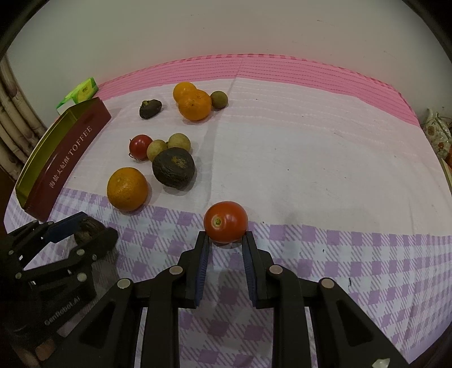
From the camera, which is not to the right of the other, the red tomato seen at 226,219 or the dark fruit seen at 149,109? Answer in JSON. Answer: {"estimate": "the dark fruit"}
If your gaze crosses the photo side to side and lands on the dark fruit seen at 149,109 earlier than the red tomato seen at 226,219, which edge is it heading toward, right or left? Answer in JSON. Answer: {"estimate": "right"}
